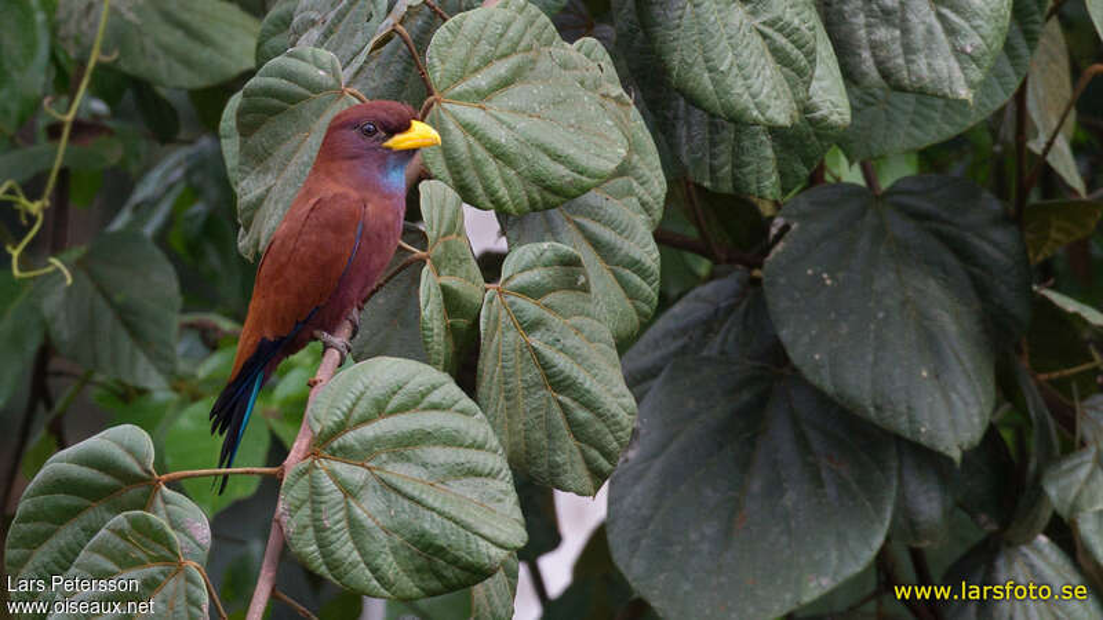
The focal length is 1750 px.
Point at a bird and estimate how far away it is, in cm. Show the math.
Position in the image: (323, 251)
Edges: (218, 491), (403, 105)
Span in pixels = sqrt((403 - 218)^2 + (491 - 105)^2) = 428 px
Physical span ≈ 24.9 cm
Distance from the camera = focal length * physical span / span in pixels = 1750 * 24.9 / 428 = 101.8 cm
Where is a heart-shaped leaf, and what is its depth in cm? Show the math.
Position in the image: (901, 301)
Edges: (829, 185), (980, 436)
Span in pixels = sqrt((980 - 829)^2 + (436 - 185)^2) = 293 px
Physical span ≈ 17.2 cm
Distance from the camera = focal length * physical span / span in pixels = 1750 * 17.2 / 293 = 102.7 cm
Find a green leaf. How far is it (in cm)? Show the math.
Position in the image: (611, 218)
Edges: (600, 44), (616, 339)
Span in pixels = sqrt((616 - 600)^2 + (339 - 44)^2) = 295 px
Physical span ≈ 15.1 cm
Distance from the camera = focal length * physical span / span in pixels = 1750 * 15.1 / 295 = 89.6 cm
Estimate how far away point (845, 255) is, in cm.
104.3
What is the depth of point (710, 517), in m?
1.017
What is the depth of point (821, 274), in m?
1.028
